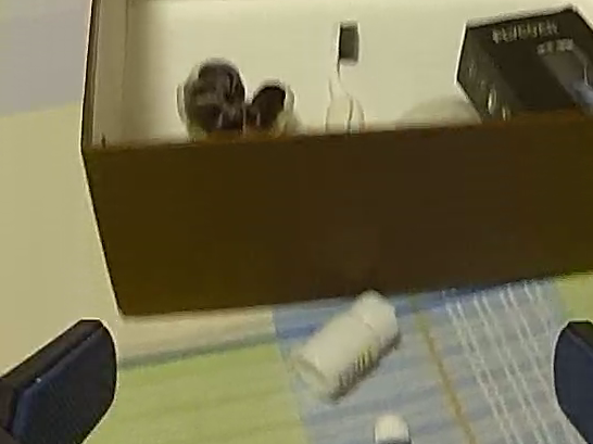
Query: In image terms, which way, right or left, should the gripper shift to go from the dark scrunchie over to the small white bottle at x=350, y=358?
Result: right
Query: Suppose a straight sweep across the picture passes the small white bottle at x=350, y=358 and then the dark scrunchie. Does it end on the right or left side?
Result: left
